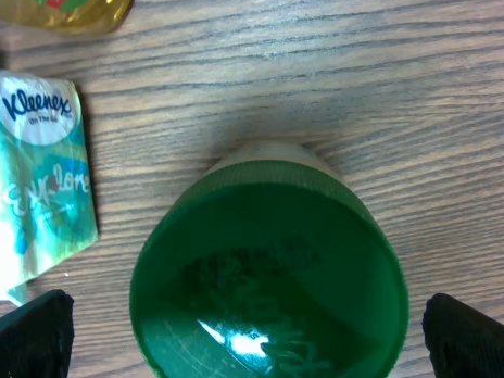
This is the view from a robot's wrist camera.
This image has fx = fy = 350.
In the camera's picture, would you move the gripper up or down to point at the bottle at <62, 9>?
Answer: up
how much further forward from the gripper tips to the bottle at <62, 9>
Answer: 5.8 cm
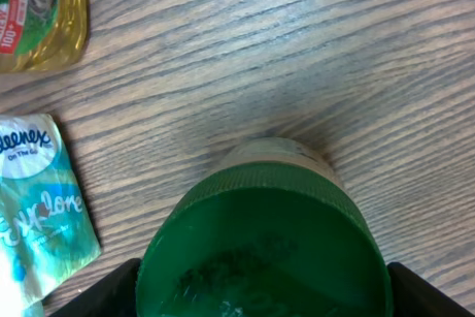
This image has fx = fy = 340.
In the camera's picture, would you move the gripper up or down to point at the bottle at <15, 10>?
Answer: up
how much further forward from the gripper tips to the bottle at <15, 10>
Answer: 5.1 cm
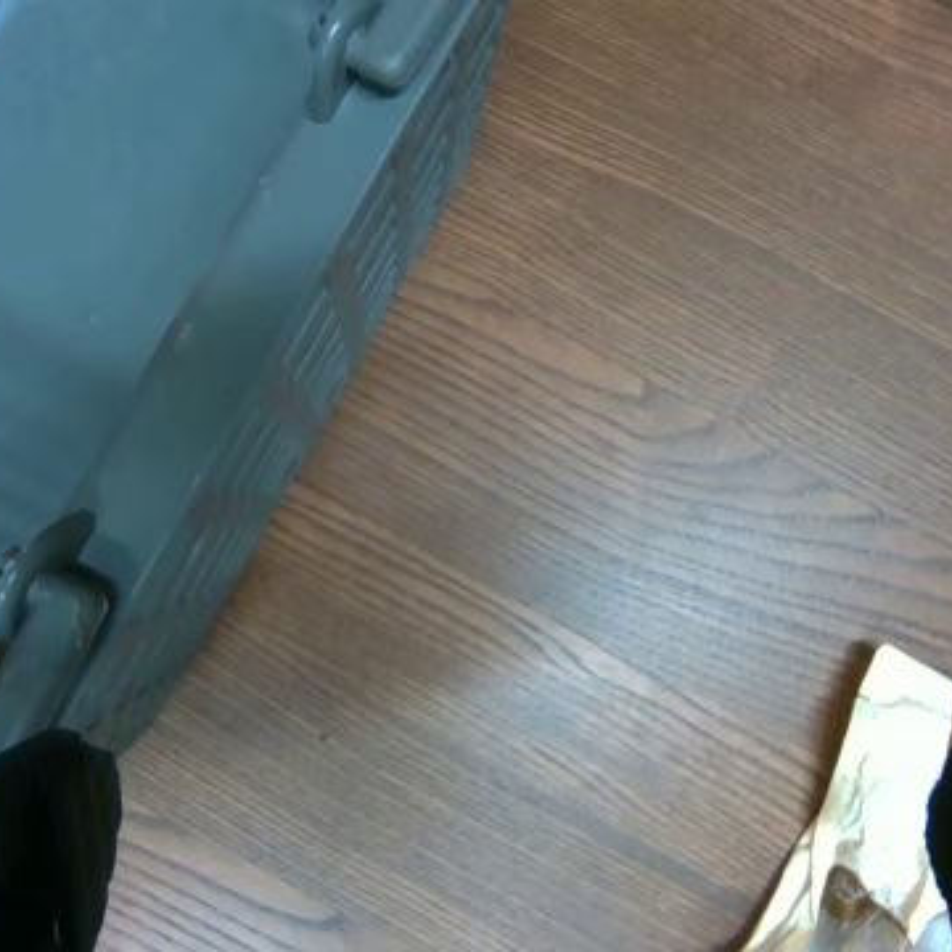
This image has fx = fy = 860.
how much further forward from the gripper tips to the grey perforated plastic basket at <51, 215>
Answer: 34.2 cm
